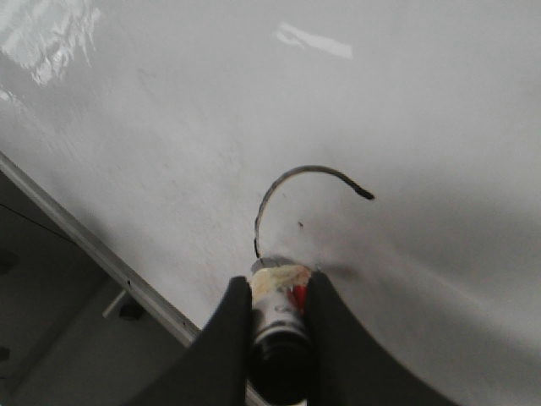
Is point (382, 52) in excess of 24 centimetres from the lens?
no
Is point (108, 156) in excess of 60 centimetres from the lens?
no
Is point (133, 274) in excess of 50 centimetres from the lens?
no
